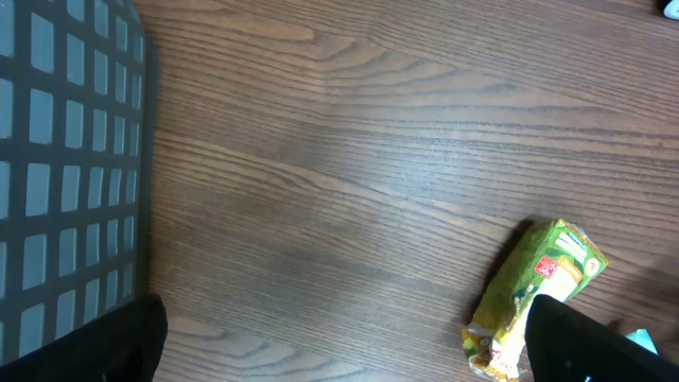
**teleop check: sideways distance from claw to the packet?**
Right by 16.6 cm.

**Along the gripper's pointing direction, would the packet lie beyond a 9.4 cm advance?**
Yes.

